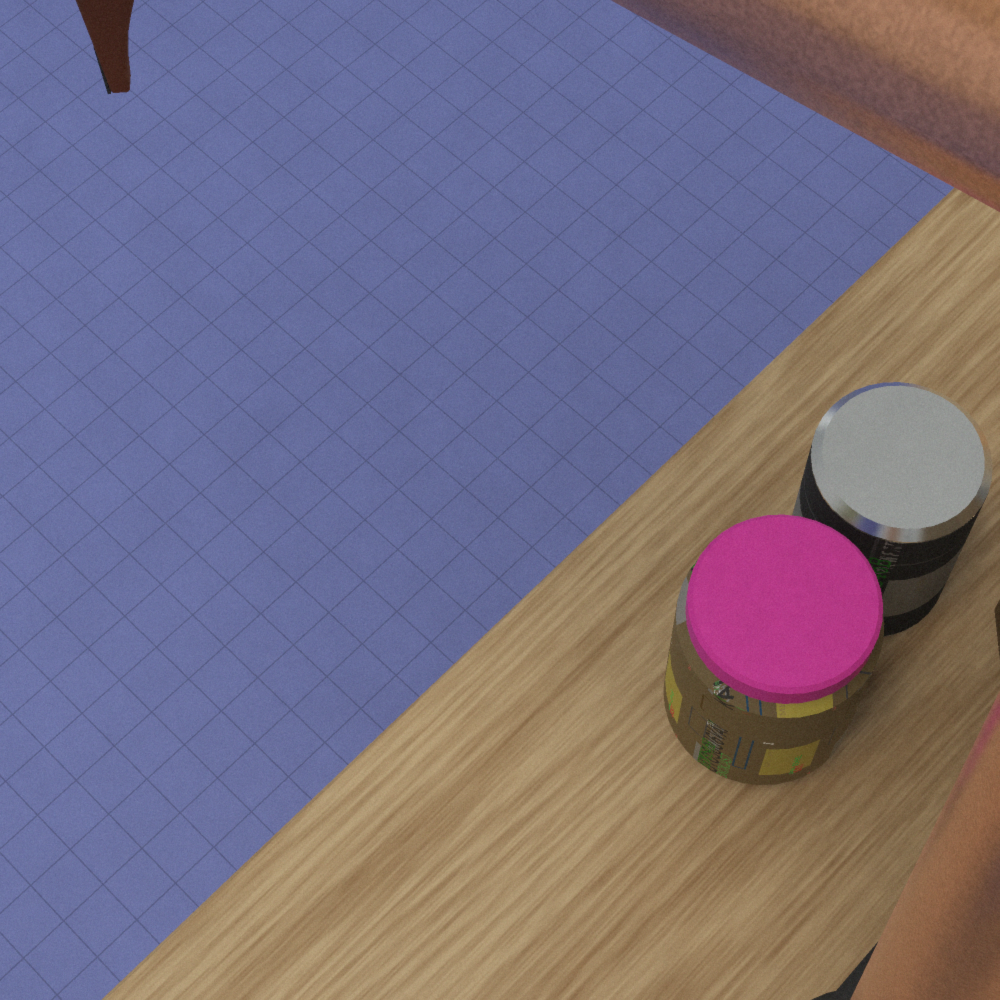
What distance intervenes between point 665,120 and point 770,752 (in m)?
1.200

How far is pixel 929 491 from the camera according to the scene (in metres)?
0.784

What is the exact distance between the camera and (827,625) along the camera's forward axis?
75.8 centimetres

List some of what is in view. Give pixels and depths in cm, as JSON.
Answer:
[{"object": "jar", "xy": [772, 648], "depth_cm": 75.4}]

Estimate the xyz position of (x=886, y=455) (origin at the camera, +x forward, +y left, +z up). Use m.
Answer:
(0.792, -0.158, 0.018)

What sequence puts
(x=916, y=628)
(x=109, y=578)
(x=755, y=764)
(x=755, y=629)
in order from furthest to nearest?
1. (x=109, y=578)
2. (x=916, y=628)
3. (x=755, y=764)
4. (x=755, y=629)

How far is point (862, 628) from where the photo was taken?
2.484 feet

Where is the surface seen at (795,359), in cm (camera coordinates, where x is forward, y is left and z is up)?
(93.9, -14.3, 6.8)

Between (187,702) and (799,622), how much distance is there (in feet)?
3.176

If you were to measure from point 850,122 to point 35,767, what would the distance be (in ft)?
4.715

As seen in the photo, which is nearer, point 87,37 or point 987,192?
point 987,192

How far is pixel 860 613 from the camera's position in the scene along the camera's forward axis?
2.493ft

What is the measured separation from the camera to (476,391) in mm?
1769

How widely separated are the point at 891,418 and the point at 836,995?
0.240m

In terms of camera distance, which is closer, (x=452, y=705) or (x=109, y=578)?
(x=452, y=705)

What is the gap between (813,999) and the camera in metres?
0.773

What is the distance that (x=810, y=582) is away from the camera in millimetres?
766

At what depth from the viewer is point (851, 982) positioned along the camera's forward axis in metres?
0.688
